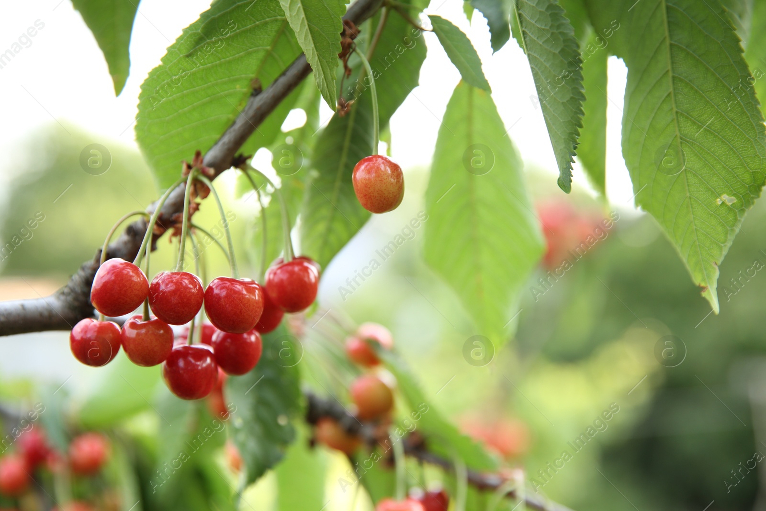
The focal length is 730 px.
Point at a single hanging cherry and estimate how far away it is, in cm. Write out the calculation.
Location: (118, 287)
Endpoints: (97, 310), (138, 266)
Apparent size = sqrt((138 - 97)**2 + (310 - 266)**2) = 60 px
True size ~ 2.1 cm
Distance = focal length * true size / apparent size = 730 * 2.1 / 60 = 25.6 cm
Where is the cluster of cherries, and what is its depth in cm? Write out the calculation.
Location: (182, 307)
Endpoints: (70, 334), (313, 300)
Apparent size = sqrt((313 - 70)**2 + (334 - 300)**2) = 245 px
True size ~ 9.0 cm
Distance = focal length * true size / apparent size = 730 * 9.0 / 245 = 26.8 cm
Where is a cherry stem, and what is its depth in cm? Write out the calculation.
Location: (374, 102)
Endpoints: (358, 48), (377, 153)
Apparent size = sqrt((377 - 358)**2 + (153 - 48)**2) = 107 px
True size ~ 4.0 cm
Distance = focal length * true size / apparent size = 730 * 4.0 / 107 = 27.3 cm
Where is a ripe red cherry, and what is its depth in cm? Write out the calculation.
Location: (378, 184)
Endpoints: (368, 156), (388, 210)
Apparent size = sqrt((388 - 368)**2 + (210 - 156)**2) = 58 px
True size ~ 2.1 cm
Distance = focal length * true size / apparent size = 730 * 2.1 / 58 = 26.4 cm
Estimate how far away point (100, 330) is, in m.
0.27
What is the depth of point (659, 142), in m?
0.28
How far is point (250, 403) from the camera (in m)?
0.41
